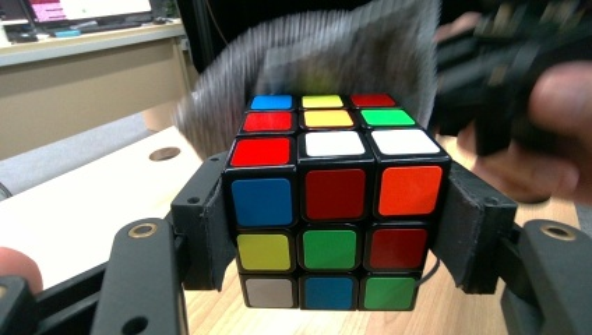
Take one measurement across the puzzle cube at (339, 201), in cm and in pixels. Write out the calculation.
True span ≈ 5.7 cm
Endpoints: (226, 199), (438, 203)
Apparent span = √((438 − 226)² + (203 − 199)²) = 212 px
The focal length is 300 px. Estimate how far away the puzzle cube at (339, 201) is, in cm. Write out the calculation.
Distance = focal length × true span ÷ apparent span = 300 × 5.7 ÷ 212 = 8.1 cm
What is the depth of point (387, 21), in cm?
12.5
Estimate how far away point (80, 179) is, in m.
0.42
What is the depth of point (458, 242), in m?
0.08
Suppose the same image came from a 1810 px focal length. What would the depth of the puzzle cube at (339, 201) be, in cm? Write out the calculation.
Distance = focal length × true span ÷ apparent span = 1810 × 5.7 ÷ 212 = 48.7 cm
